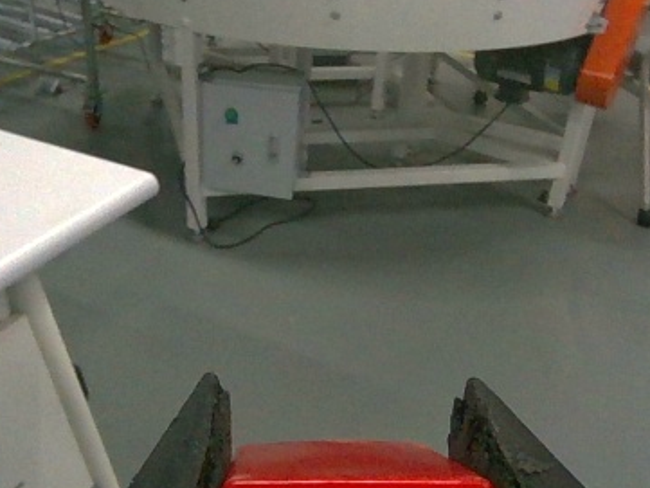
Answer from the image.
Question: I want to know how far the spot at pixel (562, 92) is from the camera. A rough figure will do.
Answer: The depth is 2.0m.

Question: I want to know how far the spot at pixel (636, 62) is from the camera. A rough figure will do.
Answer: The depth is 2.3m.

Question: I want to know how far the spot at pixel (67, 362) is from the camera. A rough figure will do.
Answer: The depth is 0.8m.

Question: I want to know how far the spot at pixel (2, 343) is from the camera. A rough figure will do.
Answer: The depth is 0.8m.

